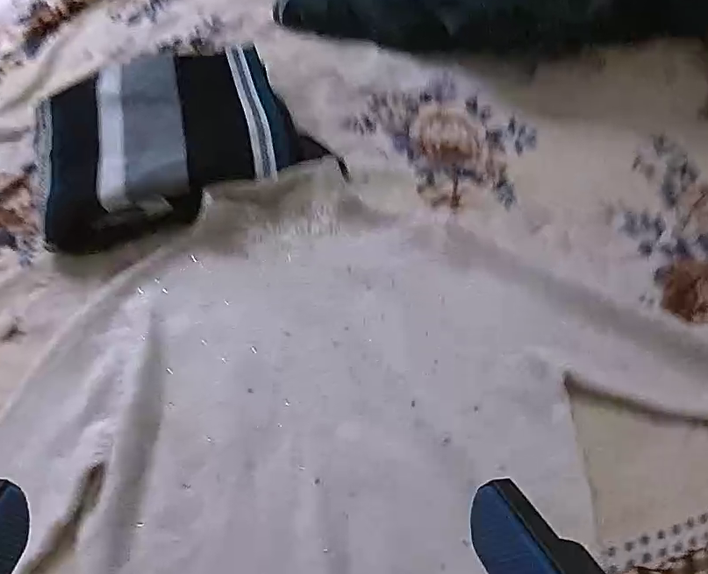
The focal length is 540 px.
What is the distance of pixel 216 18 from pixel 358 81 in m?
0.264

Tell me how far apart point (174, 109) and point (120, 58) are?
0.757ft

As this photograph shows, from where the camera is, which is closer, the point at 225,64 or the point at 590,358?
the point at 590,358

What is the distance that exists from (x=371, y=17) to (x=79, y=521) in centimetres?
71.0

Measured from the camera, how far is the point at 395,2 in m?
0.658

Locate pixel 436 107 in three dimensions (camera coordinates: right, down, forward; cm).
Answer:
(11.3, -23.2, 66.8)

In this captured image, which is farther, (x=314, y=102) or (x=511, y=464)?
(x=314, y=102)

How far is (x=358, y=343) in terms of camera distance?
50.9cm

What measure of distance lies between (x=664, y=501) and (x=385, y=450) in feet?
0.963

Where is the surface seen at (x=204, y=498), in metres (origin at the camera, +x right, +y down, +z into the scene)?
(-0.127, 0.187, 0.434)

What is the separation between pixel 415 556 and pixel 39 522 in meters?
0.347

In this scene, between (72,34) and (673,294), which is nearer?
(673,294)

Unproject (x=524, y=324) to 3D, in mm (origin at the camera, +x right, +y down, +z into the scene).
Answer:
(171, 35, 519)

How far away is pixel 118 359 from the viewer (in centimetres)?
49.4

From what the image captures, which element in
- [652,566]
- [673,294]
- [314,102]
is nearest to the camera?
[652,566]

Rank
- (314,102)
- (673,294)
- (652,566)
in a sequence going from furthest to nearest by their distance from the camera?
(314,102), (673,294), (652,566)

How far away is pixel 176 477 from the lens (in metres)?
0.442

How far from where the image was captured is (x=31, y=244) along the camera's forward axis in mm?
569

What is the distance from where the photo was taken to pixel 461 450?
1.506ft

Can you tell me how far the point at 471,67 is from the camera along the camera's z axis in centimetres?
70.7

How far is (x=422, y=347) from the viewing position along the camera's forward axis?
507 millimetres

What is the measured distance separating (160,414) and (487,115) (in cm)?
53.3

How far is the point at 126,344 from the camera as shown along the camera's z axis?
1.647ft
